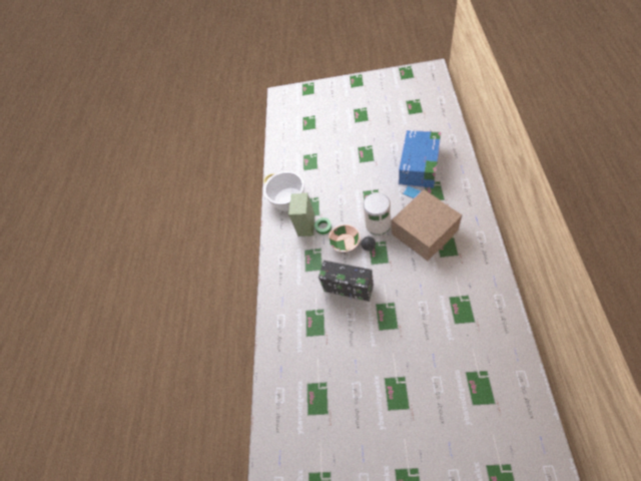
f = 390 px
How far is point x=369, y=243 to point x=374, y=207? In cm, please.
9.8 centimetres
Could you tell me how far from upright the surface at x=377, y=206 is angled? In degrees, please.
90 deg
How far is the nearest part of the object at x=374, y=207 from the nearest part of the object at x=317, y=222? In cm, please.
10.0 centimetres
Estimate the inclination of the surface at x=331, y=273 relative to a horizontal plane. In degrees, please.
0 deg
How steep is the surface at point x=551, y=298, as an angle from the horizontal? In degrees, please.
90 deg
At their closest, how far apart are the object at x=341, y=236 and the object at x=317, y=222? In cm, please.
1.7 centimetres
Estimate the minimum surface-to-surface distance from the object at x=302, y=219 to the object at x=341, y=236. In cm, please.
5.3 centimetres
